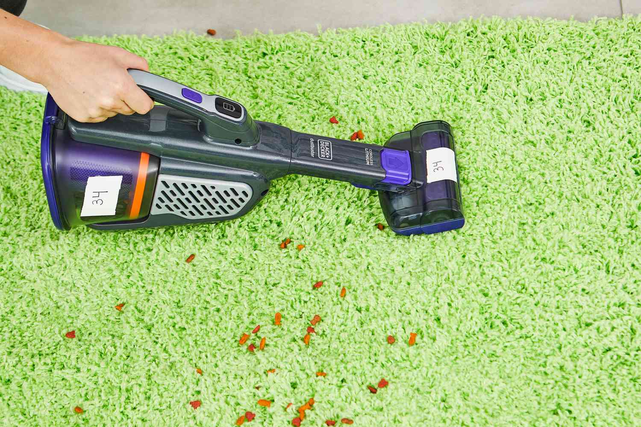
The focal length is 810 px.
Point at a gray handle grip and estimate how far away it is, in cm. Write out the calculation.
Position in the image: (199, 107)
Edges: (127, 71), (257, 135)
Apparent size = sqrt((257 - 127)^2 + (135 - 71)^2) = 145 px
Real size: about 16.7 cm
Distance = focal length * real size / apparent size = 810 * 16.7 / 145 = 93.3 cm
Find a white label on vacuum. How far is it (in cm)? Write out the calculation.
Position in the image: (101, 196)
Edges: (88, 215), (116, 175)
Apparent size = sqrt((116 - 88)^2 + (215 - 175)^2) = 49 px
Real size: about 6.1 cm
Distance = focal length * real size / apparent size = 810 * 6.1 / 49 = 100.8 cm
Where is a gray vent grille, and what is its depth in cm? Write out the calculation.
Position in the image: (198, 197)
Edges: (154, 196), (250, 198)
Apparent size = sqrt((250 - 154)^2 + (198 - 196)^2) = 96 px
Real size: about 12.2 cm
Distance = focal length * real size / apparent size = 810 * 12.2 / 96 = 102.9 cm
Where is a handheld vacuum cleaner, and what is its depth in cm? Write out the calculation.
Position in the image: (229, 166)
Edges: (40, 153), (457, 172)
Apparent size = sqrt((457 - 40)^2 + (172 - 153)^2) = 417 px
Real size: about 51.5 cm
Distance = focal length * real size / apparent size = 810 * 51.5 / 417 = 100.0 cm
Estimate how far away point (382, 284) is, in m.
1.056
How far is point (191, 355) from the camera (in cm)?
103.3
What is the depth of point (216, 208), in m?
1.045
